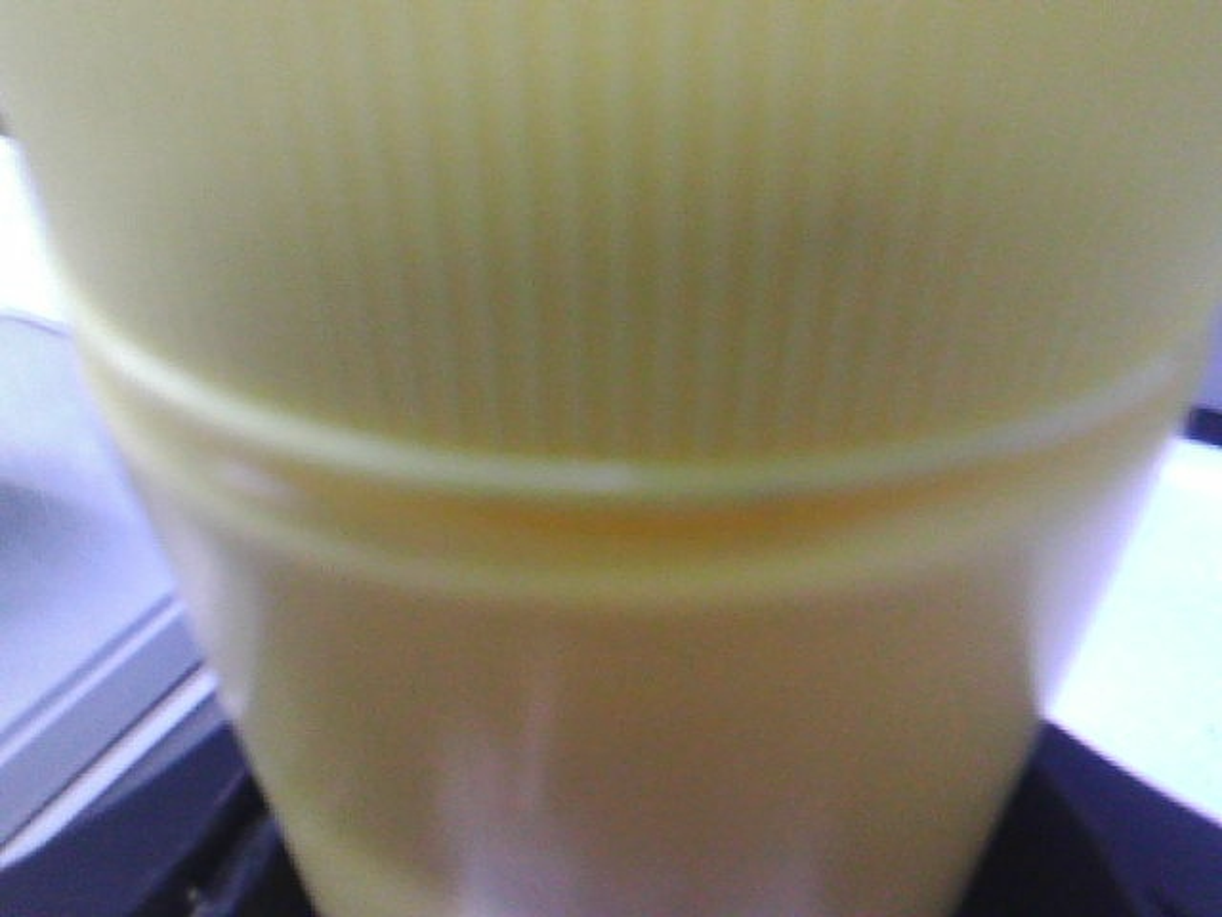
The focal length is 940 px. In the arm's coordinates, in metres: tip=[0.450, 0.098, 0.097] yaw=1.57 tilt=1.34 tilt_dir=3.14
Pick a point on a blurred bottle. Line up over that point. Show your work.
Blurred bottle: pixel (611, 461)
Spot straight below the gripper: (629, 694)
Gap right in the picture ≈ -0.003 m
Gap up in the picture ≈ 0.022 m
Picture right, in the arm's axes = (cos(yaw), sin(yaw)) = (cos(1.57), sin(1.57)) = (0.001, 1.000)
Picture up, in the arm's axes = (-sin(yaw), cos(yaw)) = (-1.000, 0.001)
Move = gap right * picture right + gap up * picture up = -0.003 * (0.001, 1.000) + 0.022 * (-1.000, 0.001) = (-0.022, -0.003) m
Target = tip + move = (0.450, 0.098) + (-0.022, -0.003) = (0.428, 0.095) m
Length of the move = sqrt((-0.022)^2 + (-0.003)^2) = 0.022 m
Already lined up (within 0.02 m)? 0.022 >= 0.02, so no
